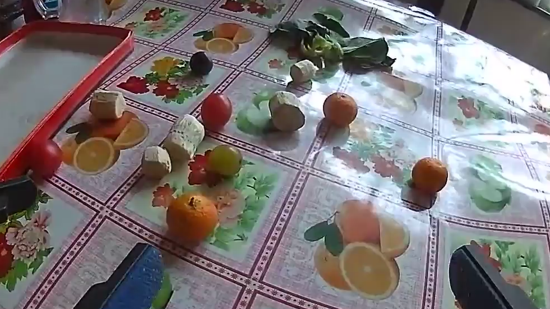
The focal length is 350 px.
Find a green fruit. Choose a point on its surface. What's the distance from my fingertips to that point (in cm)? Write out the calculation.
Where the fingertips would meet: at (306, 242), depth ~ 12.9 cm
Green fruit: at (225, 158), depth ~ 27.2 cm
Ahead = object depth - fingertip depth = 27.2 - 12.9 = 14.3 cm
Right of the fingertips ~ -6.3 cm
Down from the fingertips ~ -2.7 cm
Straight-line distance = sqrt(ahead**2 + right**2 + down**2) = sqrt(14.3**2 + (-6.3)**2 + (-2.7)**2) = 15.9 cm
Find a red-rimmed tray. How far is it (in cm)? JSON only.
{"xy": [26, 86], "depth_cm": 31.2}
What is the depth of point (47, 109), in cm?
29.3
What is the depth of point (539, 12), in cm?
127.2
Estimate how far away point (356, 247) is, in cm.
25.4
